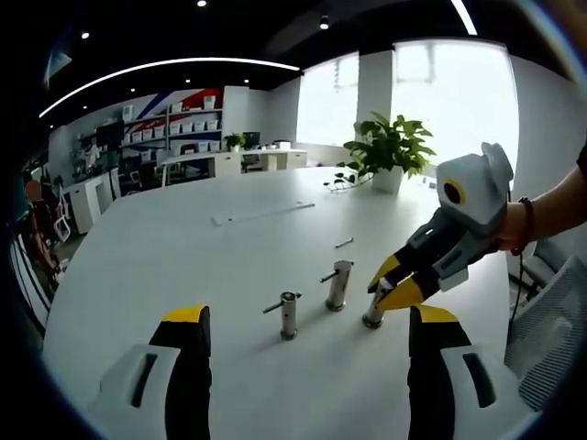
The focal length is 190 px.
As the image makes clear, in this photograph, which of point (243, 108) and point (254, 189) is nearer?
point (254, 189)

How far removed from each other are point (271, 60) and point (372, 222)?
452.7cm

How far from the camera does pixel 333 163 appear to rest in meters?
3.392

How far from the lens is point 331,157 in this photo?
11.142 ft

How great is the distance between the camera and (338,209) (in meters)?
0.553

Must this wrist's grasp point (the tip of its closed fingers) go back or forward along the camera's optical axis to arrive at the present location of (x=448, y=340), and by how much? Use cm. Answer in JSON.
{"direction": "back", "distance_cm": 6.1}

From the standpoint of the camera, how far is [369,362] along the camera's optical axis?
0.497 feet

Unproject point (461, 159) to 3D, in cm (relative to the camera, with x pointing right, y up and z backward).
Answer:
(14.2, 5.7, -12.7)

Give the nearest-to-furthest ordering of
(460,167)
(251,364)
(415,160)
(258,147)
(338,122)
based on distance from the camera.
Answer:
(460,167), (251,364), (415,160), (338,122), (258,147)

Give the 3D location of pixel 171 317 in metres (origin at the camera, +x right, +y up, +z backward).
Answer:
(-0.070, -0.049, -0.074)

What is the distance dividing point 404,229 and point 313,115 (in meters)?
3.824

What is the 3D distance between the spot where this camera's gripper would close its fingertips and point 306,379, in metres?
0.088

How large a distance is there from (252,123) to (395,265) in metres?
5.574

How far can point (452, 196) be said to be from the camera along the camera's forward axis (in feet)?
0.464

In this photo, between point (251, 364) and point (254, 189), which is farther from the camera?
point (254, 189)

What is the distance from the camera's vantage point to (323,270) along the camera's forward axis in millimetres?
294

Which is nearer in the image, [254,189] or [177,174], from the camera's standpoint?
[254,189]

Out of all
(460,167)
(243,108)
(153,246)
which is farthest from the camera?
(243,108)

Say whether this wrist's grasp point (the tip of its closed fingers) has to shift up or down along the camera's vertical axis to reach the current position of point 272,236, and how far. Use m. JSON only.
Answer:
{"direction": "up", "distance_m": 0.031}

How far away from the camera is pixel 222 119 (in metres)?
4.147

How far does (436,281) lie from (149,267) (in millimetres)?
406

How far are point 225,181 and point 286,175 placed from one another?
1.050ft

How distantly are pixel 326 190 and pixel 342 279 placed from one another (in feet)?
1.907

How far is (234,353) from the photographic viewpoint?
0.506ft

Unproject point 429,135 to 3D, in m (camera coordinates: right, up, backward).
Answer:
(0.507, 0.360, -0.618)

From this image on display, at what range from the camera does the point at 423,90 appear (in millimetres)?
1707

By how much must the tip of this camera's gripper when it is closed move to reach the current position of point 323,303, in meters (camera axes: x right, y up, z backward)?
(0.019, -0.044, -0.115)
